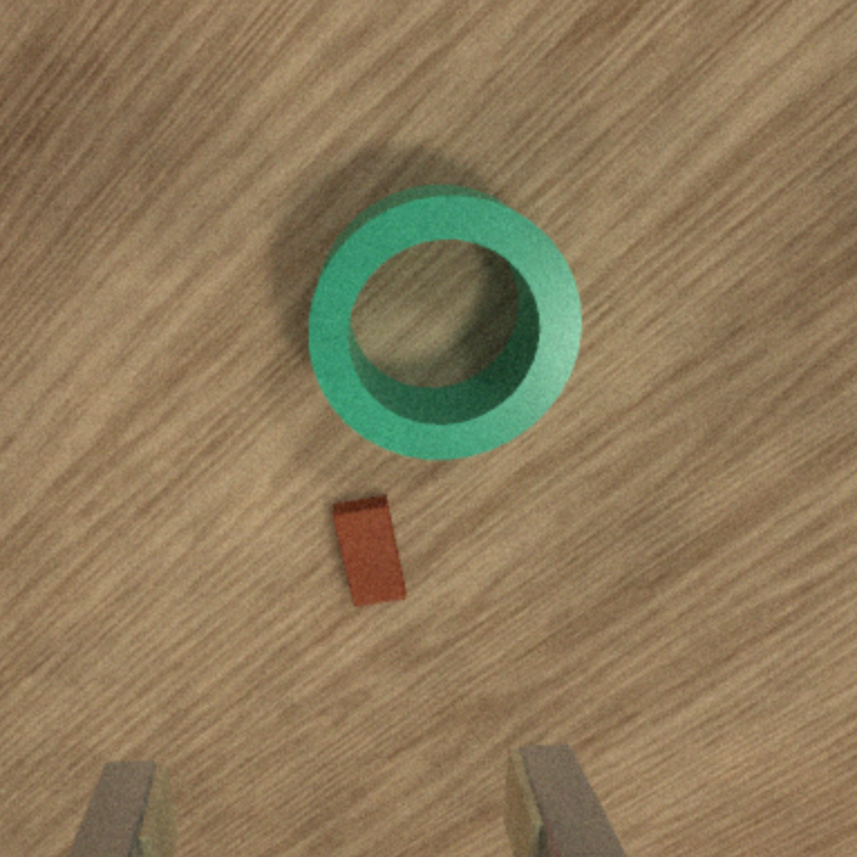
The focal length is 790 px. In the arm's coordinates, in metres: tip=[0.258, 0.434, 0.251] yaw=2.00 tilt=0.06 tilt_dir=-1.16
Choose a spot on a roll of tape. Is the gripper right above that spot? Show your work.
Roll of tape: pixel (479, 397)
Going straight down, the gripper lands at: (352, 417)
Error right in the picture ≈ 0.055 m
Error up in the picture ≈ 0.000 m
Picture right, in the arm's axes = (cos(yaw), sin(yaw)) = (cos(2.00), sin(2.00)) = (-0.416, 0.909)
Picture up, in the arm's axes = (-sin(yaw), cos(yaw)) = (-0.909, -0.416)
Move = error right × picture right + error up × picture up = 0.055 × (-0.416, 0.909) + 0.000 × (-0.909, -0.416) = (-0.023, 0.050) m
Target = tip + move = (0.258, 0.434) + (-0.023, 0.050) = (0.235, 0.484) m
Length of the move = √((-0.023)² + 0.050²) = 0.055 m
Lined up (within 0.02 m)? 0.055 ≥ 0.02, so no
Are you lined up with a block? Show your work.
Block: pixel (370, 551)
Going straight down, the gripper lands at: (352, 417)
Error right in the picture ≈ 0.006 m
Error up in the picture ≈ -0.085 m
Picture right, in the arm's axes = (cos(yaw), sin(yaw)) = (cos(2.00), sin(2.00)) = (-0.416, 0.909)
Picture up, in the arm's axes = (-sin(yaw), cos(yaw)) = (-0.909, -0.416)
Move = error right × picture right + error up × picture up = 0.006 × (-0.416, 0.909) + (-0.085) × (-0.909, -0.416) = (0.075, 0.041) m
Target = tip + move = (0.258, 0.434) + (0.075, 0.041) = (0.333, 0.475) m
Length of the move = √(0.075² + 0.041²) = 0.085 m
Lined up (within 0.02 m)? 0.085 ≥ 0.02, so no
